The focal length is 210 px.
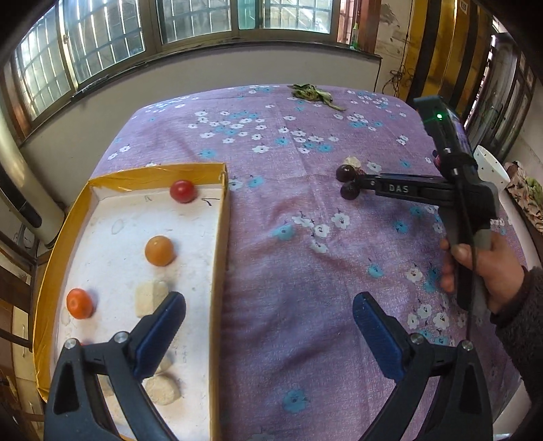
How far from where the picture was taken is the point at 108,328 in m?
0.157

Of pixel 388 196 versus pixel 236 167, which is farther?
pixel 236 167

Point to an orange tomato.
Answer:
[80, 303]

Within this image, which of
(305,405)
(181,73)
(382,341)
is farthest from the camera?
(181,73)

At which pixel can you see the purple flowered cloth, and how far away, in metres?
(288,237), 0.222 metres

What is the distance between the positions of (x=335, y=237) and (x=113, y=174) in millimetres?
307

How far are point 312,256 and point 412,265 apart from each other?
0.412 ft

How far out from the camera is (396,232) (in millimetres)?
227

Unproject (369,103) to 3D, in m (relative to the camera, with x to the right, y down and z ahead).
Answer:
(0.293, -0.376, 0.465)

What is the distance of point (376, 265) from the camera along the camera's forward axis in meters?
0.204

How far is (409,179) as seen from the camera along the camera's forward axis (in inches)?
5.89

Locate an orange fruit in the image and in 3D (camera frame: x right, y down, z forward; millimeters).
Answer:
(160, 250), at (-107, 17, 187)

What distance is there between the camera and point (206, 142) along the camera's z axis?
33.0 centimetres

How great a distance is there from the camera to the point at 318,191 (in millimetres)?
260

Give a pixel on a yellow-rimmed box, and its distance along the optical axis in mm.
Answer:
[219,258], 177 mm

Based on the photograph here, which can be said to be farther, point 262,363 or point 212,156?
point 212,156

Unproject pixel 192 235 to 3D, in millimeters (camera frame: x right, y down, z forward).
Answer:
(-85, 3, 225)

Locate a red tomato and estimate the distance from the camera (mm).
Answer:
(182, 191), 234 mm

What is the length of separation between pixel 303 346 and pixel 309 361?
1.5cm

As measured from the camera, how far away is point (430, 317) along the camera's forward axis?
0.548ft

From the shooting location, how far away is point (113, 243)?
0.702 ft

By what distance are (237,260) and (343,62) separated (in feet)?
4.498
